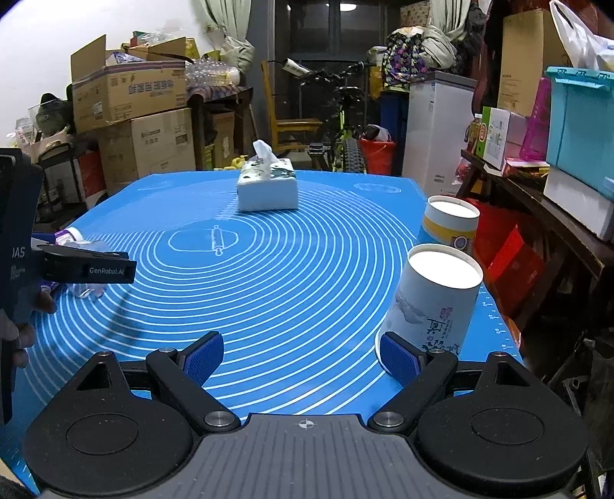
**Question:** I'd like to know the distance between the white cup at [433, 307] and the yellow-banded cup at [449, 227]. Answer in centimeters.
**Answer:** 10.0 cm

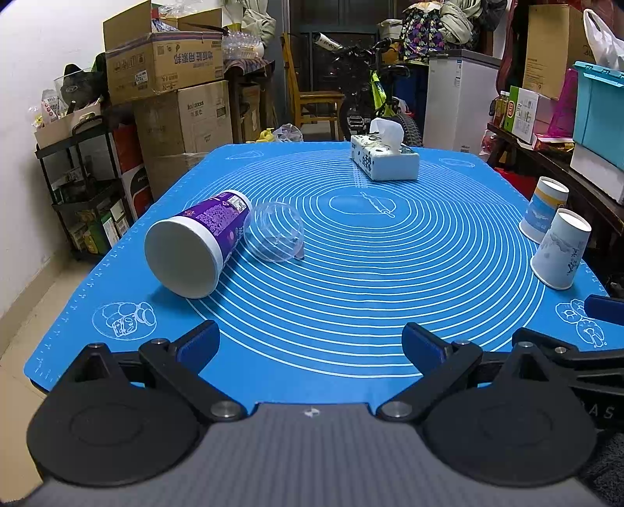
**Question:** I'd like to know the distance between the black shelf at [78, 187] and the tissue box at [384, 160]. Answer in centimeters.
**Answer:** 109.3 cm

